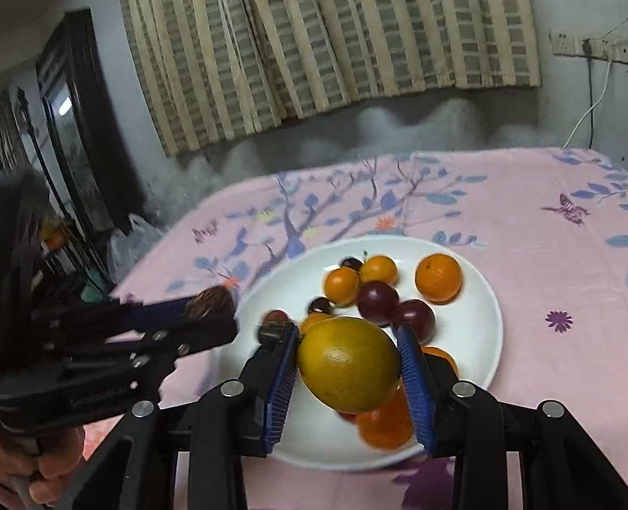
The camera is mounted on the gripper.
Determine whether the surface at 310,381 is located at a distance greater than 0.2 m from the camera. Nope
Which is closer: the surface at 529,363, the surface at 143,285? The surface at 529,363
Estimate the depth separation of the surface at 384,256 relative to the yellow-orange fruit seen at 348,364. Approx. 0.207 m
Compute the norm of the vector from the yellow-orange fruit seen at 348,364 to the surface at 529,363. Approx. 0.187 m
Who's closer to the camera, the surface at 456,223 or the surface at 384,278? The surface at 384,278
